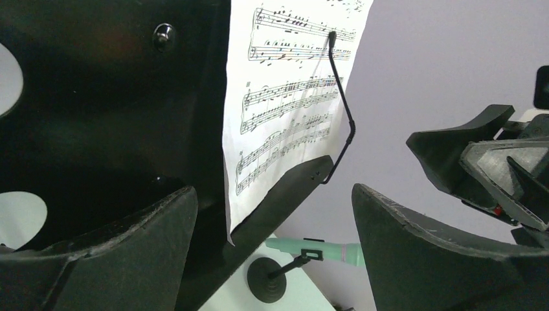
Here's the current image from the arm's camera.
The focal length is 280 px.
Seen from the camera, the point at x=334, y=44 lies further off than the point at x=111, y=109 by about 0.14 m.
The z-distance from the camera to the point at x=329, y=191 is 0.75 m.
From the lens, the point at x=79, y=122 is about 0.08 m away.
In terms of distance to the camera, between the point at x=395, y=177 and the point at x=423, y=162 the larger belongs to the point at x=395, y=177.
